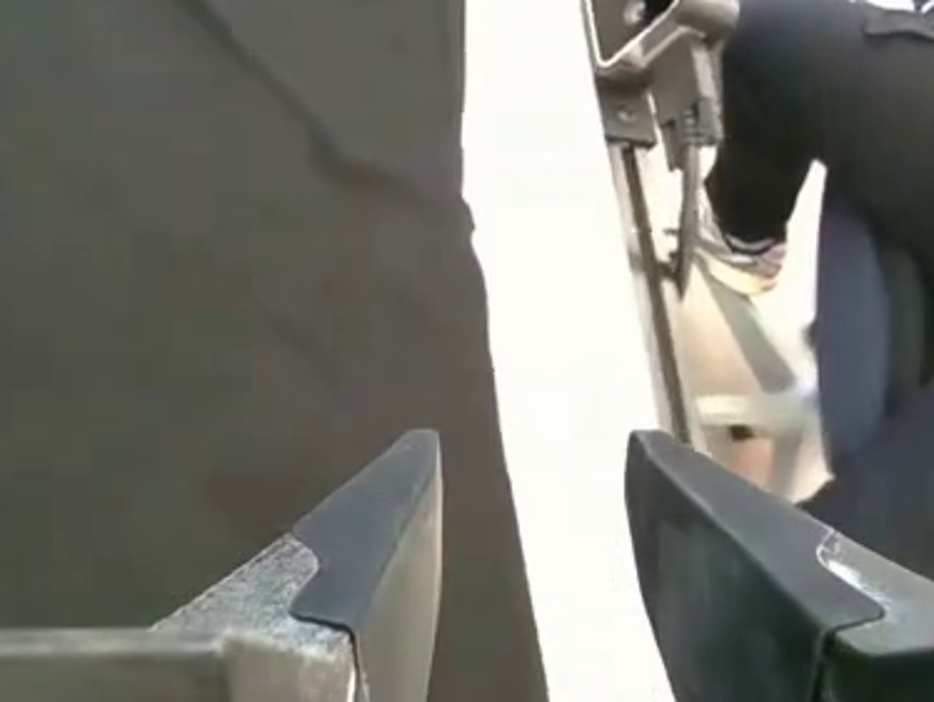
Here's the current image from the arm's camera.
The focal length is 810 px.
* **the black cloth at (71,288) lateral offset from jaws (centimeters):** 11 to the left
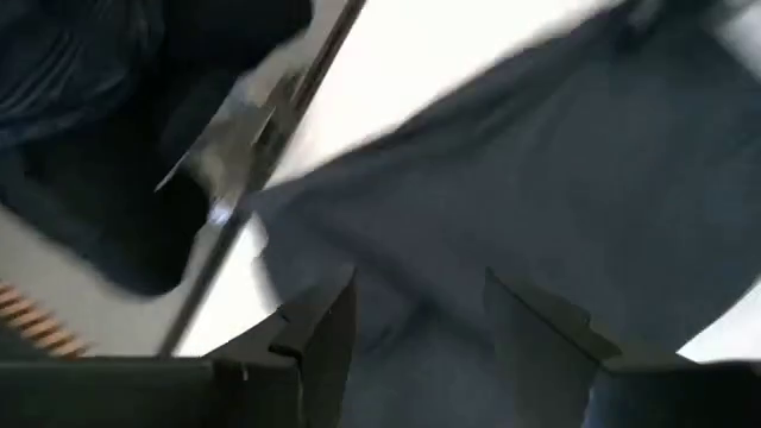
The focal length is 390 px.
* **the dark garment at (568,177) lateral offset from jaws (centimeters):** 15 to the right
